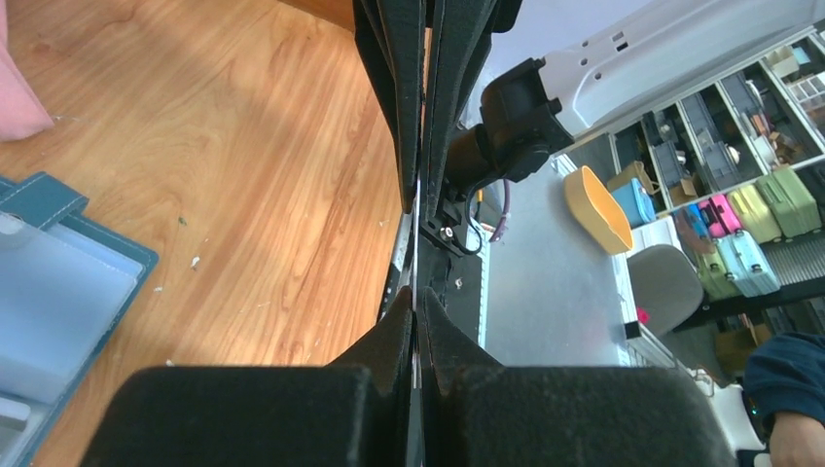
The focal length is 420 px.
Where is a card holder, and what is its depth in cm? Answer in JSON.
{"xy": [76, 269], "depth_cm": 19.1}
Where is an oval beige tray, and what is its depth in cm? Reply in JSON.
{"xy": [596, 211], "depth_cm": 71.2}
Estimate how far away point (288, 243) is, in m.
0.299
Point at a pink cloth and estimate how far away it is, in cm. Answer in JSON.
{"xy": [24, 116], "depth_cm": 19.7}
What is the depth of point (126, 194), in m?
0.233
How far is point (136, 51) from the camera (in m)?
0.267
